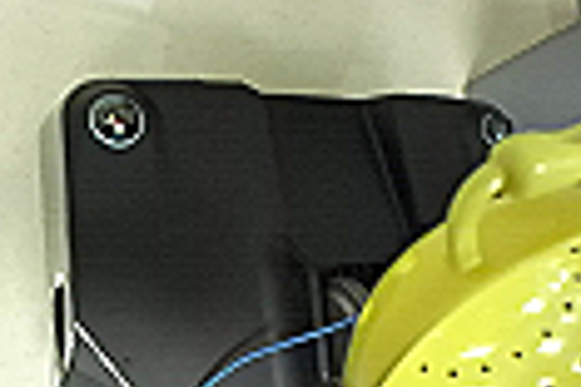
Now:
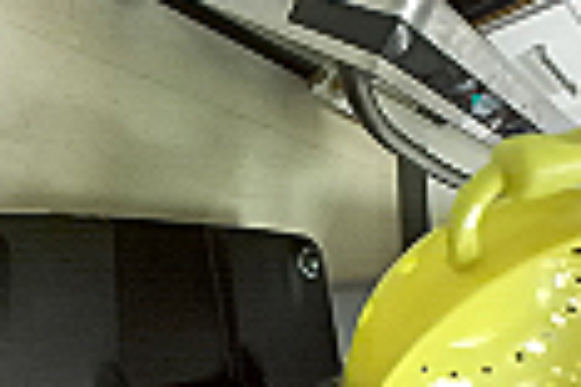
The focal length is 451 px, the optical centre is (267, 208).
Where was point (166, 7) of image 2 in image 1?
out of view
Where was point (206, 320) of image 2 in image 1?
[376, 197]
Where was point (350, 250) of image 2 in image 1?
hidden
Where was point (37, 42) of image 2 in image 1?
out of view
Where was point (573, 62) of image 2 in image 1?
out of view
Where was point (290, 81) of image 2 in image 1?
out of view
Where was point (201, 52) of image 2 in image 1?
out of view
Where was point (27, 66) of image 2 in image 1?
out of view
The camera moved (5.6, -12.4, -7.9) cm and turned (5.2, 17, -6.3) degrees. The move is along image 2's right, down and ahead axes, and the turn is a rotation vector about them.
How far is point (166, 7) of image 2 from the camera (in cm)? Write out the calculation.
Same point in image 1: out of view, so can't triangulate
Depth ≈ 107.3 cm
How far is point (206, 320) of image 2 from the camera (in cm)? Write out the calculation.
Same point in image 1: (376, 197)
Lens distortion: small
Without the rotation = (376, 197) rotated by (-5.2, -17, 6.3) degrees = (239, 242)
Disparity in y = 242 - 320 = -78 px
Pixels from centre = 242 - 208 = 34 px
Depth = (focal length · move down - pixels from centre · move ahead) / disparity = (451 · (-12.4) - 34 · (-7.9)) / (-78) = (-5592.4 - (-268.6)) / (-78) = -5323.8 / (-78) = 68.3 cm
